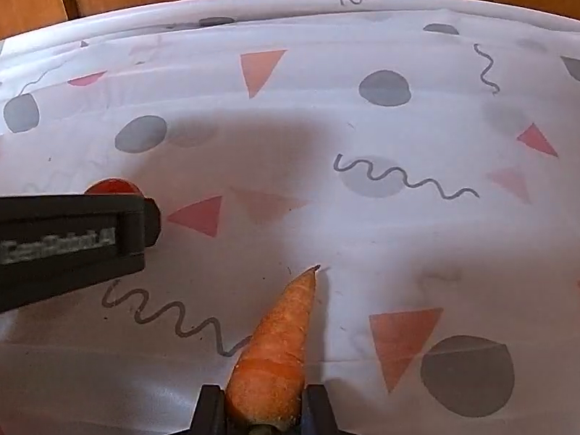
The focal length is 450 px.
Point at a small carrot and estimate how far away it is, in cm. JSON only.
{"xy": [265, 383], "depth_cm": 11.5}
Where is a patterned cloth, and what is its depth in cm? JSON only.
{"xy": [579, 308], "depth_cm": 13.2}
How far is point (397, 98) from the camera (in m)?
0.224
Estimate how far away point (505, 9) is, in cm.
29.2
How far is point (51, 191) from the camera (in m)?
0.207
